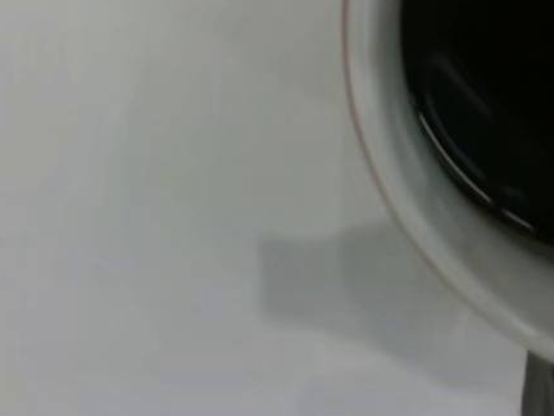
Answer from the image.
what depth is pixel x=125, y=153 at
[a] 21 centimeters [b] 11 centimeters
a
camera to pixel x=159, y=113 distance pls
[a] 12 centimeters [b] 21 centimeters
b
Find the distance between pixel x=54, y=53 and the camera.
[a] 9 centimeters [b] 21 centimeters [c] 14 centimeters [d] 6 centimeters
b
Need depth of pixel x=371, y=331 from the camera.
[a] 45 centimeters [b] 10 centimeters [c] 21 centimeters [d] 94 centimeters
c
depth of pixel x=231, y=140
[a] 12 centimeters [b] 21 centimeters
b
